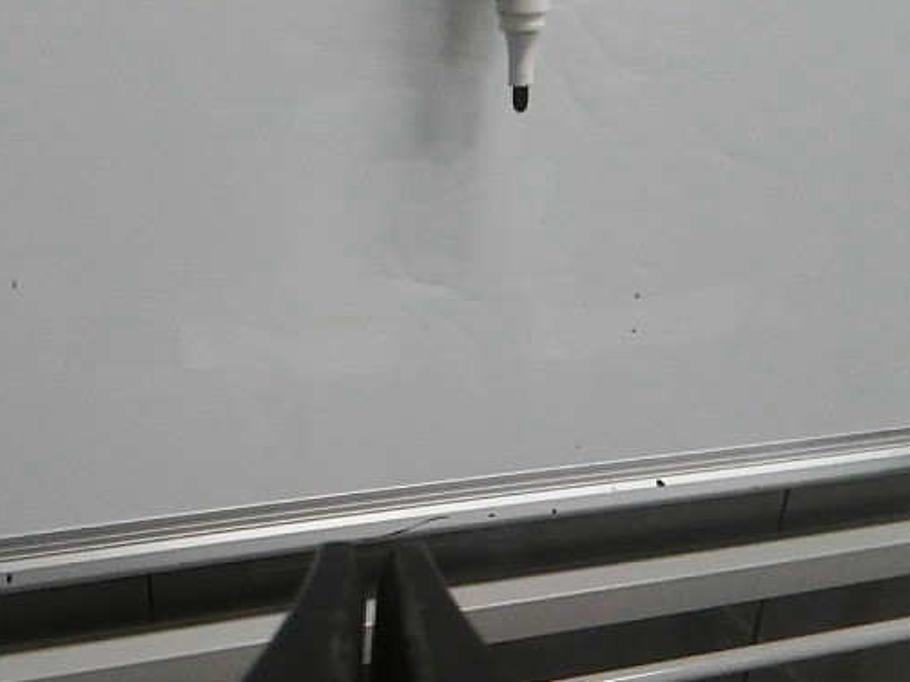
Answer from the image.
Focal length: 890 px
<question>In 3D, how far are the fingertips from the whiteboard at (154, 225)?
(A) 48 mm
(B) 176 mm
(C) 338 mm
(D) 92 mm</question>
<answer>B</answer>
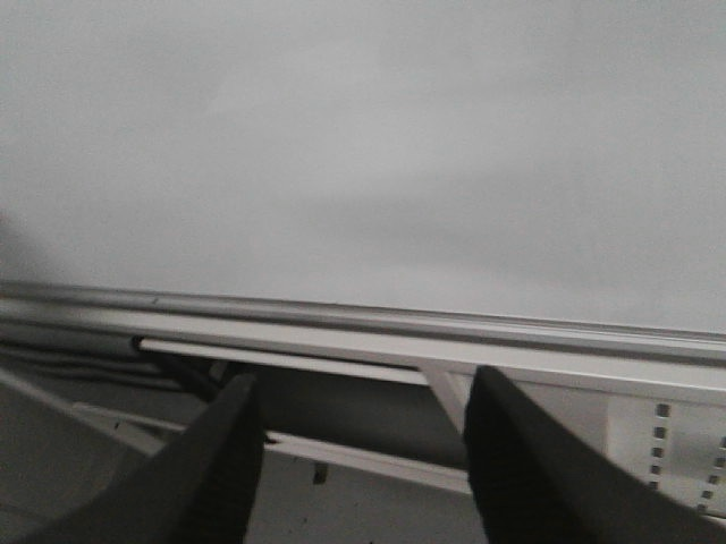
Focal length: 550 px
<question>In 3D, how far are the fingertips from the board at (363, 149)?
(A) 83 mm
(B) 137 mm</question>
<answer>B</answer>
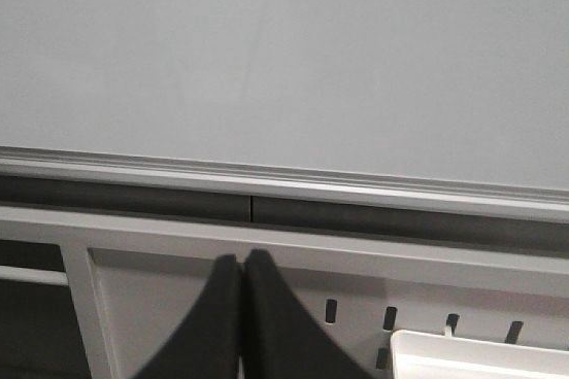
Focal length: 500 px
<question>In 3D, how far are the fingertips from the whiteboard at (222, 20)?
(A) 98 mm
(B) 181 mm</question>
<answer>B</answer>
